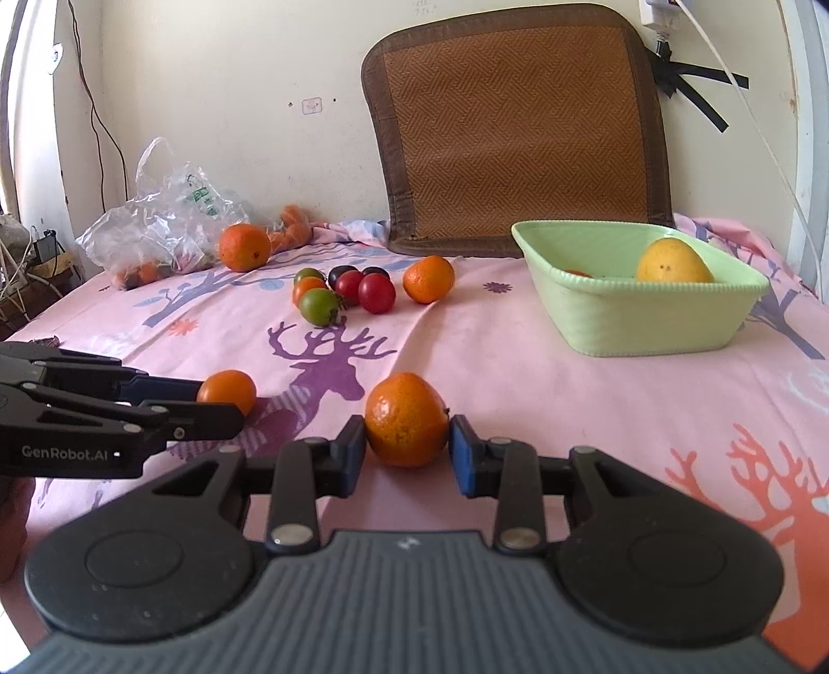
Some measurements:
- Using the mandarin as the baseline, is the plastic bag located at 161,228 closer to the camera or farther from it?
= farther
- When the plastic bag located at 161,228 is moved over to the green basket located at 638,322, does it end up farther from the camera or closer to it?
= closer
- In comparison to the mandarin, how is the yellow fruit located at 674,265 placed relative to the camera: closer or farther?
= farther
- To get the yellow fruit located at 674,265 over to the mandarin, would it have to go right or left in the image?
= left
- Someone wants to drag the plastic bag located at 161,228 to the green basket located at 638,322. Do they drag it right or left in the picture?
= right
- To drag the mandarin across to the yellow fruit located at 674,265, does it go up or down in the image?
= up
